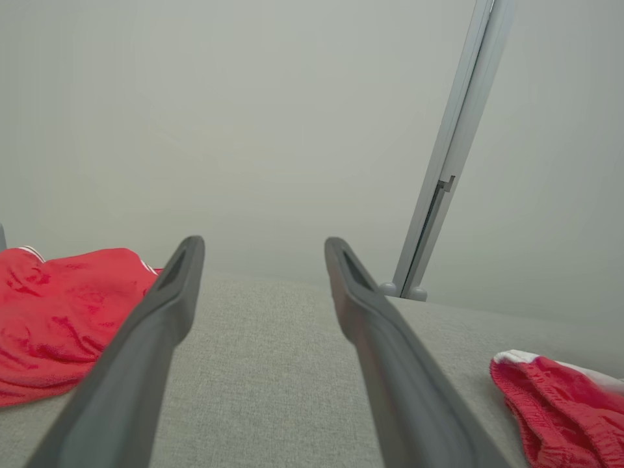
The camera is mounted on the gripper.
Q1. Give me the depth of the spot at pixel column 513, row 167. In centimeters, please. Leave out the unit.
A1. 66.6

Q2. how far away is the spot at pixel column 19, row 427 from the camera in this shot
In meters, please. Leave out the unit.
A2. 0.190

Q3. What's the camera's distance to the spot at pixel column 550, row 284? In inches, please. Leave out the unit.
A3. 30.1

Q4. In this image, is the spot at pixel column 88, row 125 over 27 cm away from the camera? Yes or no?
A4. yes

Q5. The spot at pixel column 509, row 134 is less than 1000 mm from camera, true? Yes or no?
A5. yes

